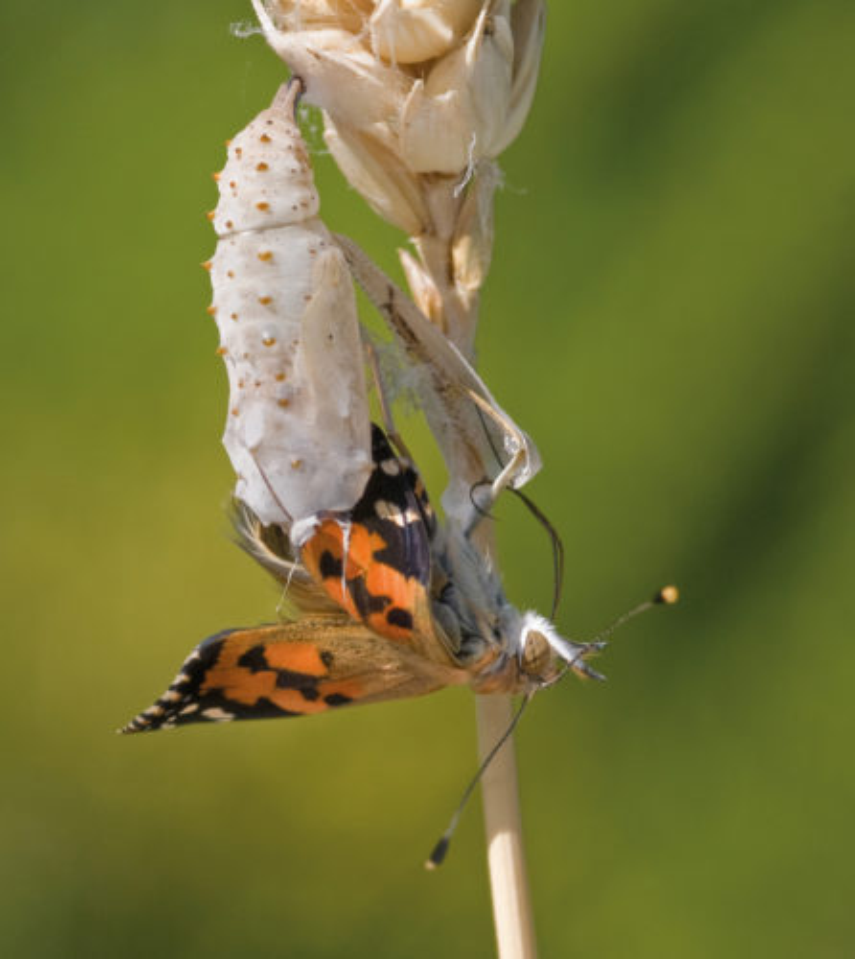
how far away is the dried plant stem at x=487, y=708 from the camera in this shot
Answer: I'd say 11.5 cm.
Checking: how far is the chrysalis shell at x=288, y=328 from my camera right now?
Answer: That's 11.5 cm.
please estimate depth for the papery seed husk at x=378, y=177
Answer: Approximately 11.6 cm.
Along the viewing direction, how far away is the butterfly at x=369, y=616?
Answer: It's about 11.2 cm away.
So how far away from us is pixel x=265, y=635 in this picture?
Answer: The camera is 11.3 cm from pixel x=265, y=635.
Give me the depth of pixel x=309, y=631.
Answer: The depth is 11.5 cm.
